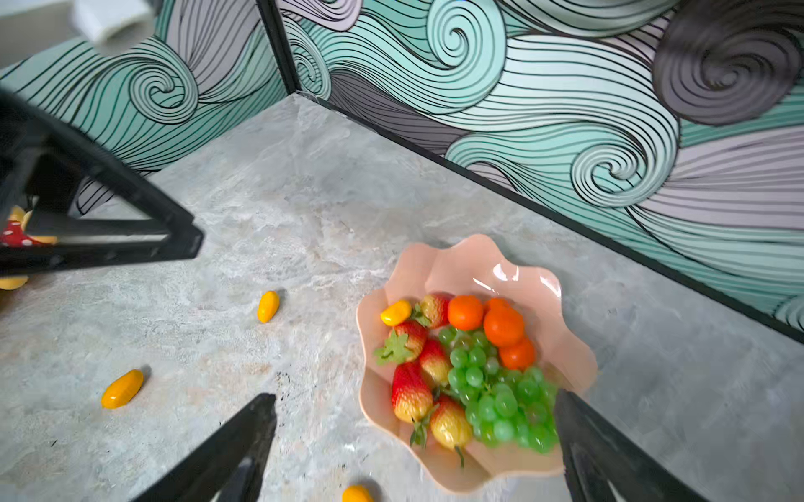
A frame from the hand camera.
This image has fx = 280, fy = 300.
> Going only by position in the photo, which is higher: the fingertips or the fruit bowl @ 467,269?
the fruit bowl @ 467,269
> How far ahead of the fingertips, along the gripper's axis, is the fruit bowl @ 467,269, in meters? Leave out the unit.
0.28
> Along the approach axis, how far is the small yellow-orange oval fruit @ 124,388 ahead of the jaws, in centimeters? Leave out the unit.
16
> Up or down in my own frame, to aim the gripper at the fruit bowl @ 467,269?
down
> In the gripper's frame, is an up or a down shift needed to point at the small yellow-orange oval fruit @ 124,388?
down
